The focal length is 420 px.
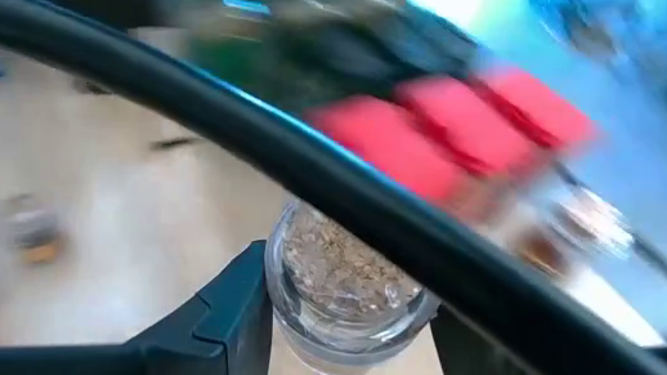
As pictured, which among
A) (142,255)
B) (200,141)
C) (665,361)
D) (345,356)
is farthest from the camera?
(200,141)

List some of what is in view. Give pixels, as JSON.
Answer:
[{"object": "small clear jar", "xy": [348, 282]}]

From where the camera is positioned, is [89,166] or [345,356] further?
[89,166]

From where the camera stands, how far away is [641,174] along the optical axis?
2.011m

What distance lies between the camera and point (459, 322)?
0.273 ft

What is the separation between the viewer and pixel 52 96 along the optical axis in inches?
18.26

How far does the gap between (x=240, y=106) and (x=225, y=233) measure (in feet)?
1.238

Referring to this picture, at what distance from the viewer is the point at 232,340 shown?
0.064 m

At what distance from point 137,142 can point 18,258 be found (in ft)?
0.542

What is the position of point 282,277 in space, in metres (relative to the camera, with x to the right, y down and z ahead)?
(-0.011, 0.020, 0.092)

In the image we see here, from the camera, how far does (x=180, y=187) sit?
1.406ft

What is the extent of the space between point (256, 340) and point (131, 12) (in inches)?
18.11

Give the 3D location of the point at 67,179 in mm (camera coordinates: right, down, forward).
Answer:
(-268, -8, 401)

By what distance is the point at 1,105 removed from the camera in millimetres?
438

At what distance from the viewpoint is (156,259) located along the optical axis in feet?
1.222

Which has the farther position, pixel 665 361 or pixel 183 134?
pixel 183 134

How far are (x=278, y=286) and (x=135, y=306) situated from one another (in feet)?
1.004

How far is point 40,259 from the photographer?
34.6 cm
